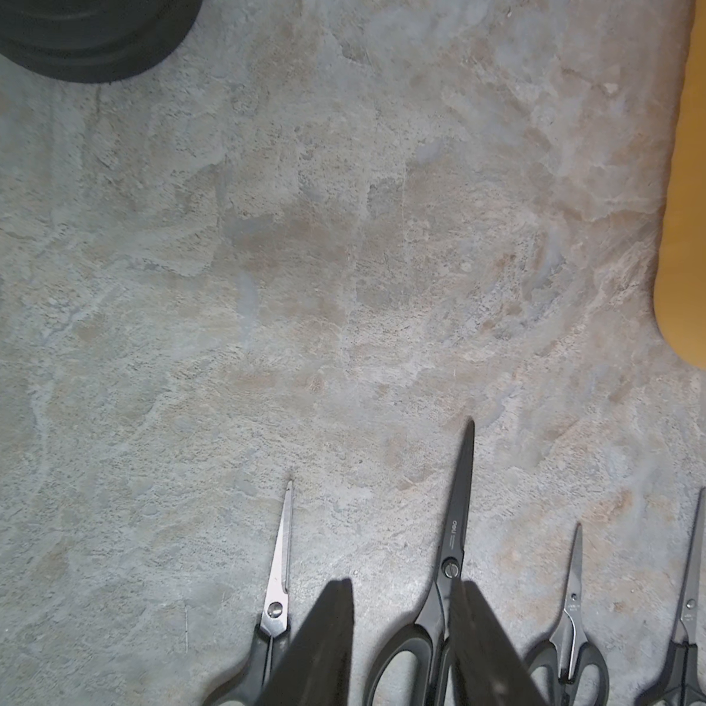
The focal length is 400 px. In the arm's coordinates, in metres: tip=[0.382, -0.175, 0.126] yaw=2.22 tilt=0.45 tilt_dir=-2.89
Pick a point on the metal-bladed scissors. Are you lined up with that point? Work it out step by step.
Metal-bladed scissors: pixel (264, 658)
Where the gripper would land: (370, 452)
Offset right in the picture ≈ -0.054 m
Offset up in the picture ≈ -0.094 m
Picture right, in the arm's axes = (cos(yaw), sin(yaw)) = (cos(2.22), sin(2.22)) = (-0.605, 0.797)
Picture up, in the arm's axes = (-sin(yaw), cos(yaw)) = (-0.797, -0.605)
Move = offset right · picture right + offset up · picture up = -0.054 · (-0.605, 0.797) + (-0.094) · (-0.797, -0.605) = (0.108, 0.014) m
New position = tip + move = (0.382, -0.175) + (0.108, 0.014) = (0.490, -0.161) m
Length of the move = √(0.108² + 0.014²) = 0.109 m
Lined up (within 0.02 m)? 0.109 ≥ 0.02, so no
